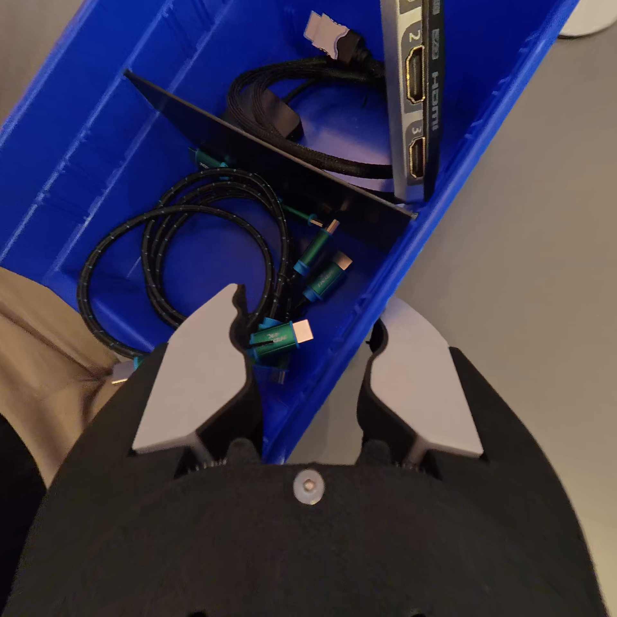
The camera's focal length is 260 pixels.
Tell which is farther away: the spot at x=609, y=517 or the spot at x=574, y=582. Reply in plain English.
Looks like the spot at x=609, y=517.
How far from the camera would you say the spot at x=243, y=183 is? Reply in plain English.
I'd estimate 18.1 cm.
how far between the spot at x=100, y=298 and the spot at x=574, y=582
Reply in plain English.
The distance is about 23.3 cm.
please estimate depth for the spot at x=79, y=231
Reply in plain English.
Maybe 17.6 cm.
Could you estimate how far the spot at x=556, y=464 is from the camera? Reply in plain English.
Estimated at 15.7 cm.
